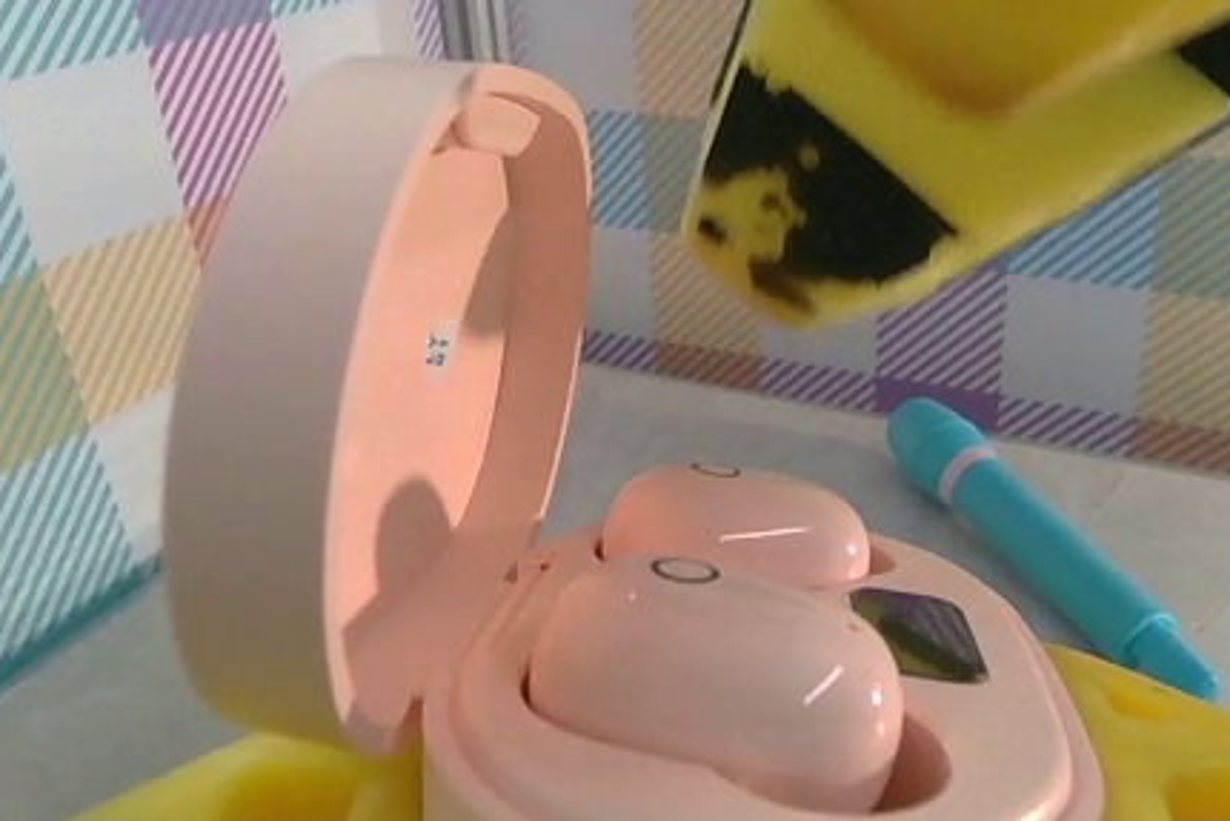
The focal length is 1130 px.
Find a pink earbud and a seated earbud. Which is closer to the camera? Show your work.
Pink earbud: pixel (670, 656), depth ~ 5.7 cm
Seated earbud: pixel (765, 524), depth ~ 8.2 cm
Comparison: 5.7 < 8.2
Closer: pink earbud
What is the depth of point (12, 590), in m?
0.540
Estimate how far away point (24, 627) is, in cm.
54.6
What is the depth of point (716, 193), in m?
0.098
